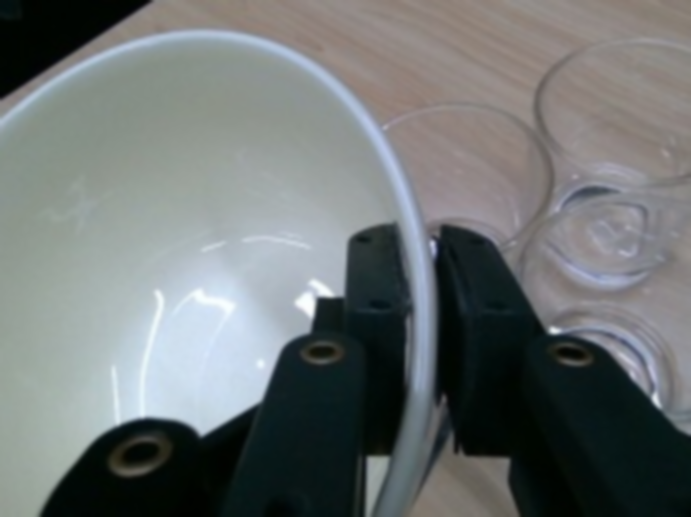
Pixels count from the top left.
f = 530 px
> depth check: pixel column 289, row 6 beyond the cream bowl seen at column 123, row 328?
yep
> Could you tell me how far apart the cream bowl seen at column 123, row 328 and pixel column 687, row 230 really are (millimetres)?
They're about 218 millimetres apart.
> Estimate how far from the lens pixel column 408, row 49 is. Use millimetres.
About 352 millimetres from the camera.
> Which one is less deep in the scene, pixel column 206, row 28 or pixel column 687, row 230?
Pixel column 687, row 230, it seems.
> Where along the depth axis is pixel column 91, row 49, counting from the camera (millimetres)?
Roughly 432 millimetres from the viewpoint.
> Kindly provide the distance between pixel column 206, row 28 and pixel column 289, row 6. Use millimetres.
67 millimetres or so.
